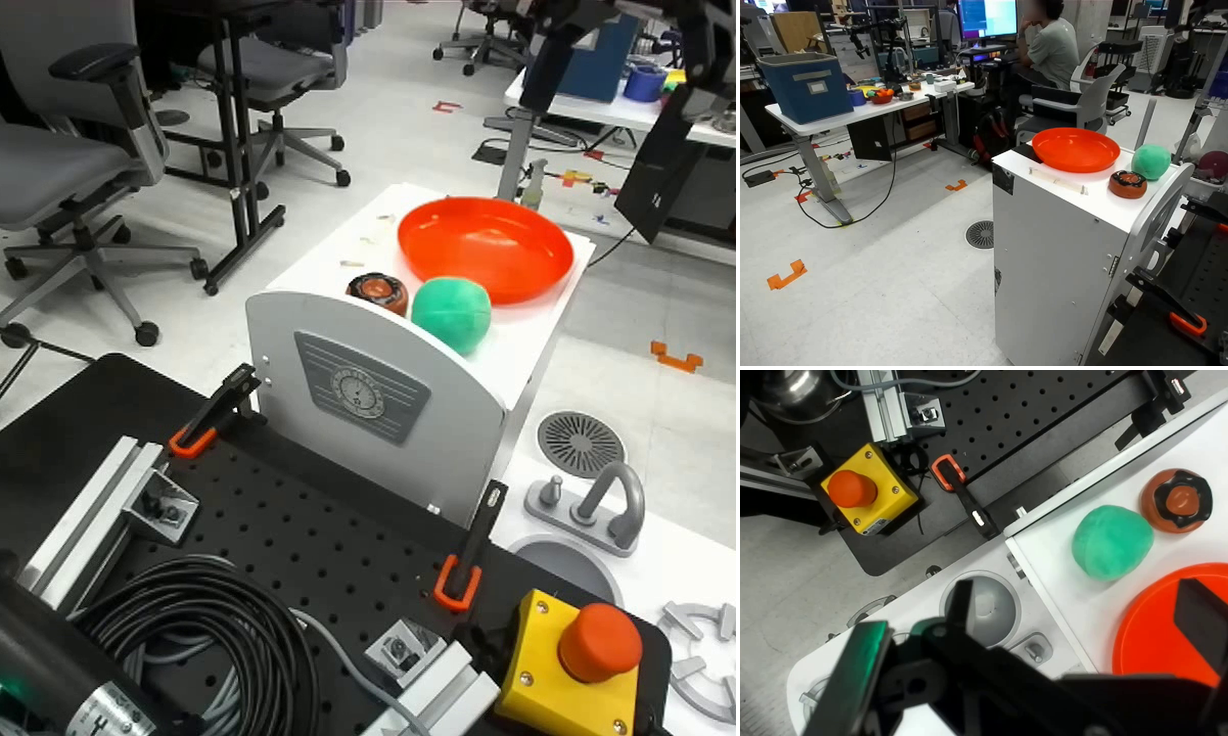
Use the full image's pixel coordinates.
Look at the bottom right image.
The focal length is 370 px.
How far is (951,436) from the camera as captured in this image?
45.5 cm

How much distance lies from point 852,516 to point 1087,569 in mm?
266

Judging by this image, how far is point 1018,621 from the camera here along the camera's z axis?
74.7 cm

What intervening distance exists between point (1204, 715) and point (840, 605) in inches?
51.16

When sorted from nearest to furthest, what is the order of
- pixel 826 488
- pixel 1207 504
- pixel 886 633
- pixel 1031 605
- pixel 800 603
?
pixel 886 633 → pixel 1207 504 → pixel 826 488 → pixel 1031 605 → pixel 800 603

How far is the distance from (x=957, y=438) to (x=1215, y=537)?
30.2cm

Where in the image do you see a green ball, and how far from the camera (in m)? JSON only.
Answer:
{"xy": [1112, 543], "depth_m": 0.292}

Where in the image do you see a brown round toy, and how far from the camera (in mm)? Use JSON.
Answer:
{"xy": [1177, 501], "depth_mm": 318}

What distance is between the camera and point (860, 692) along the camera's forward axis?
90 mm

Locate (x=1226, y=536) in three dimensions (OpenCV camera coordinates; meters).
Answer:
(0.230, -0.015, 0.339)

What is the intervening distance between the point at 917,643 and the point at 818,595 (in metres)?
1.265

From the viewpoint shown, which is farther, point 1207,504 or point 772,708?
point 772,708

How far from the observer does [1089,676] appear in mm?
99

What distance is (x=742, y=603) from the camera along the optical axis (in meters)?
1.288

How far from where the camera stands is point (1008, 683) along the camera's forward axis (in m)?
0.086

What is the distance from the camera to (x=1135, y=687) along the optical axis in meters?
0.092

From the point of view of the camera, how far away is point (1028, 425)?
1.461 feet

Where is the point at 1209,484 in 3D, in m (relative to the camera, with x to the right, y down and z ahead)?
(0.213, -0.065, 0.338)

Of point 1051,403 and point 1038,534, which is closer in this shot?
point 1038,534

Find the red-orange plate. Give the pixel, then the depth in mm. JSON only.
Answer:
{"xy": [1152, 633], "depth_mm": 344}
